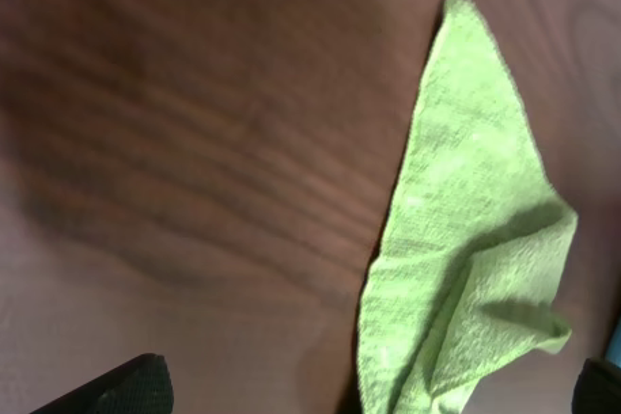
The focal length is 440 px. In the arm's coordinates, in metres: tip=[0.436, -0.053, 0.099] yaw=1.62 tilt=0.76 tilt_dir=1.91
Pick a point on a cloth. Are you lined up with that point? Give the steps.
Cloth: pixel (455, 316)
Spot straight below the gripper: (179, 253)
Offset right in the image ~ 0.150 m
Offset up in the image ~ -0.066 m
Image right, in the arm's axes = (cos(yaw), sin(yaw)) = (cos(1.62), sin(1.62)) = (-0.049, 0.999)
Image up, in the arm's axes = (-sin(yaw), cos(yaw)) = (-0.999, -0.049)
Move = offset right * image right + offset up * image up = 0.150 * (-0.049, 0.999) + (-0.066) * (-0.999, -0.049) = (0.059, 0.153) m
New position = tip + move = (0.436, -0.053) + (0.059, 0.153) = (0.495, 0.100) m
Length of the move = sqrt(0.059**2 + 0.153**2) = 0.164 m
Lined up (within 0.02 m)? 0.164 >= 0.02, so no
